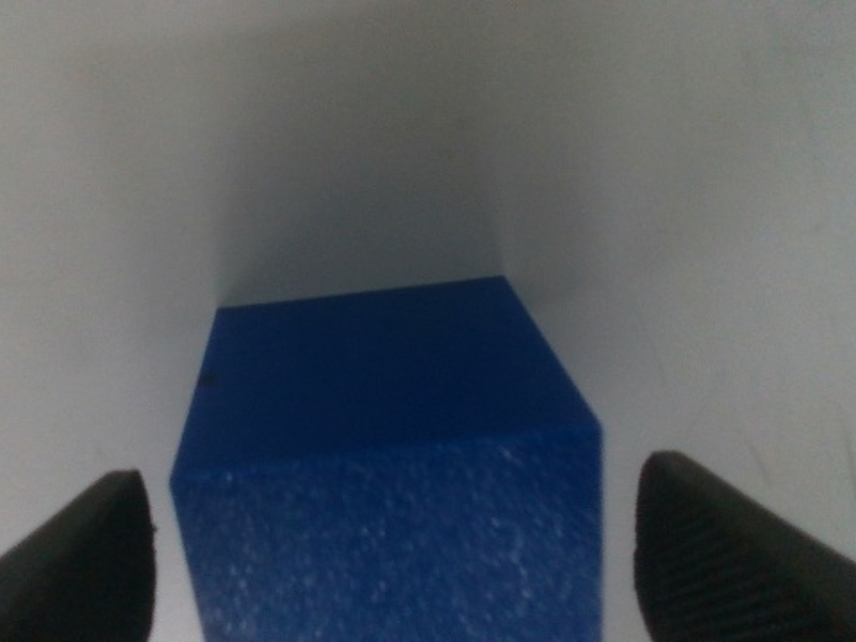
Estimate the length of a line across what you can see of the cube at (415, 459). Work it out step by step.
Actual span ≈ 4.6 cm
Endpoints: (177, 459), (600, 459)
Span in pixels = 600 - 177 = 423 px
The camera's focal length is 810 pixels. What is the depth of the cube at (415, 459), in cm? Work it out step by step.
Distance = focal length · actual span / span in pixels = 810 · 4.6 / 423 = 8.8 cm
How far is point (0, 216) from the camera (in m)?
0.12
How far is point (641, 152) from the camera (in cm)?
12.8
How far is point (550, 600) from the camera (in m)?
0.09
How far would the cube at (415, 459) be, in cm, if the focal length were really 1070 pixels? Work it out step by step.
Distance = focal length · actual span / span in pixels = 1070 · 4.6 / 423 = 11.6 cm
